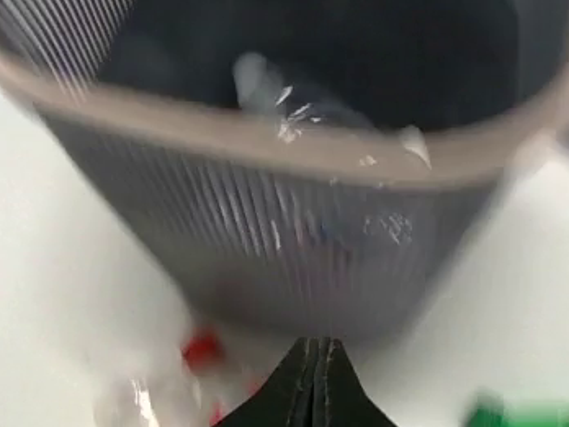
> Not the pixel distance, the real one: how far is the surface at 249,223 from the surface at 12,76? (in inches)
4.0
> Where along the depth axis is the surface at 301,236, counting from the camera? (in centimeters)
27.1
